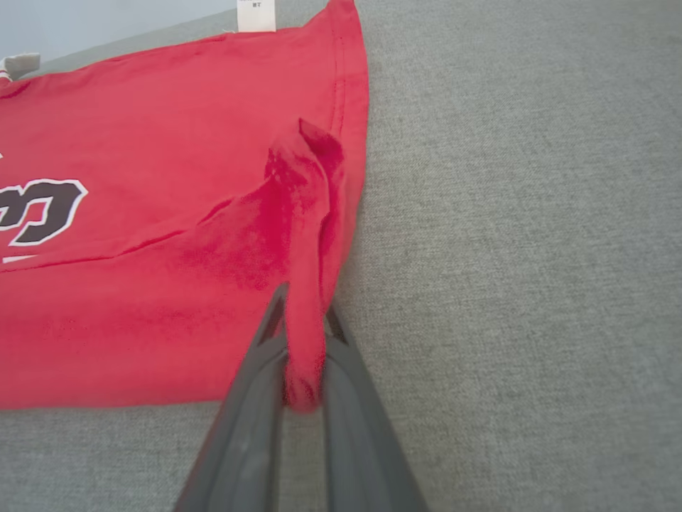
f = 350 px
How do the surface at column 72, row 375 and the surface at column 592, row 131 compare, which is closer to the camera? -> The surface at column 72, row 375.
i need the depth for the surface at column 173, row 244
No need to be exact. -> 0.13 meters.
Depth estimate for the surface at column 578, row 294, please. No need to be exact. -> 0.12 meters.
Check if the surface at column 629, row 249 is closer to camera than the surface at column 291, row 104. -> Yes.
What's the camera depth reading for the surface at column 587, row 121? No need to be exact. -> 0.16 meters.
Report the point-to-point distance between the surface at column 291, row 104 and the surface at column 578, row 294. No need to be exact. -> 0.16 meters.
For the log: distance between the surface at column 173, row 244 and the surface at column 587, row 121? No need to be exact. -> 0.18 meters.
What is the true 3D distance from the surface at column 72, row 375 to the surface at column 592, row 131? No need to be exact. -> 0.23 meters.
